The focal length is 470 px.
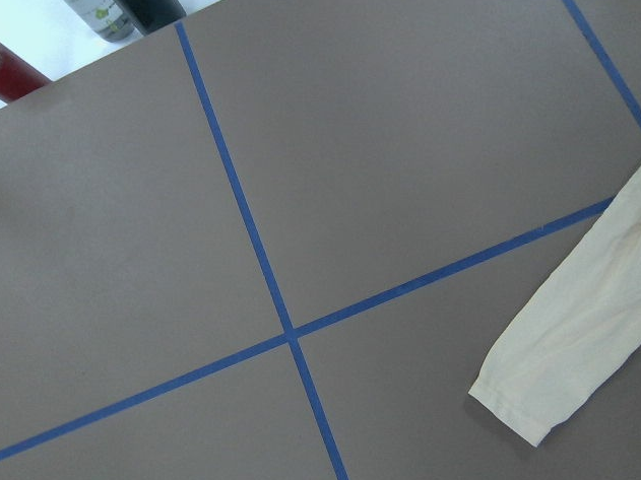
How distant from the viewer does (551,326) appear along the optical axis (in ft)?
1.42

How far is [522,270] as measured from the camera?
452 mm

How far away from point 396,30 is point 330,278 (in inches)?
11.17

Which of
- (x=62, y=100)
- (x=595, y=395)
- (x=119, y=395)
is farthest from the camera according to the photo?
(x=62, y=100)

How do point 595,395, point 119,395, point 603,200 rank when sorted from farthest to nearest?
point 119,395, point 603,200, point 595,395

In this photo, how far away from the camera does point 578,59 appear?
1.586 ft

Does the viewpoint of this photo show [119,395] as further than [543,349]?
Yes

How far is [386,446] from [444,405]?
66mm

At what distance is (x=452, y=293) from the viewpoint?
45.8 centimetres

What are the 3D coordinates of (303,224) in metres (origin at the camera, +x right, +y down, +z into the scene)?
(-0.018, -0.016, 0.497)

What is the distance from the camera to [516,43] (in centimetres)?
49.8

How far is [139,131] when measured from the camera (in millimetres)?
553

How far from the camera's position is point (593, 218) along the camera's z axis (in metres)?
0.45

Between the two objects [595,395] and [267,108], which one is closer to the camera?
[595,395]

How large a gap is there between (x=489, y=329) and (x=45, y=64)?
72.4cm

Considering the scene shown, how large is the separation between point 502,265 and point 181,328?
33.1 cm

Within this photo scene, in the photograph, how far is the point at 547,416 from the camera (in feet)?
1.35

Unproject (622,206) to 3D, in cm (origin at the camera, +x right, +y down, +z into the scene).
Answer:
(28.3, -3.2, 44.4)

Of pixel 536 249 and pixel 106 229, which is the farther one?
pixel 106 229

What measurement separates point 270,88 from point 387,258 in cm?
23.4

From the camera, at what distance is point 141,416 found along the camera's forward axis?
484 mm

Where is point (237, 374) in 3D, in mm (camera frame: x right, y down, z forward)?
(-84, 137, 477)

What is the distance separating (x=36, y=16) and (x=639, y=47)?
821mm
